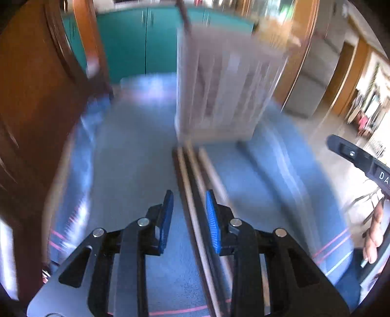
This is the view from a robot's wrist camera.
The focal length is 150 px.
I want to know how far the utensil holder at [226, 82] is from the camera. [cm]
Approximately 15.9cm.

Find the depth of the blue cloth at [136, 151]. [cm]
Approximately 20.0cm.

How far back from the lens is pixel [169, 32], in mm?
Approximately 823mm.

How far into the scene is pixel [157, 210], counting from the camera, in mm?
Approximately 90mm.

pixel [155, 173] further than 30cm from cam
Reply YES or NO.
NO.

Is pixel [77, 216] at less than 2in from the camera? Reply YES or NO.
NO.

